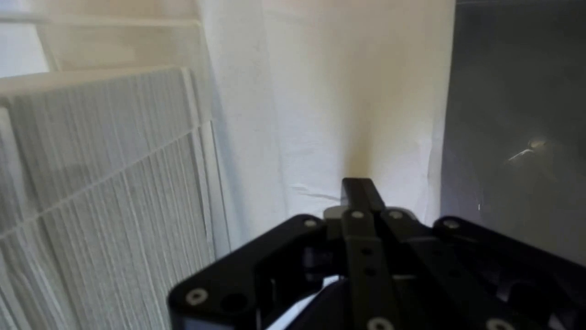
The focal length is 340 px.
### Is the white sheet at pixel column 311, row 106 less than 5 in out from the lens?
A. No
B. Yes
A.

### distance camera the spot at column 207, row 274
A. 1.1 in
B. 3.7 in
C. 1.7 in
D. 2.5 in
B.

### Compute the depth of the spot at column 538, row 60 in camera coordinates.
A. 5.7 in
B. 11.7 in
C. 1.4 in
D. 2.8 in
A.

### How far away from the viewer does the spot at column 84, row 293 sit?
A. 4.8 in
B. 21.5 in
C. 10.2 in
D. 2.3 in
A.

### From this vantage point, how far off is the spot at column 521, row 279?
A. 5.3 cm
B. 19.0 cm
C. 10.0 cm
C.

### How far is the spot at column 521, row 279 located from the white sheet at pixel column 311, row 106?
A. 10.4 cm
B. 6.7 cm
A.

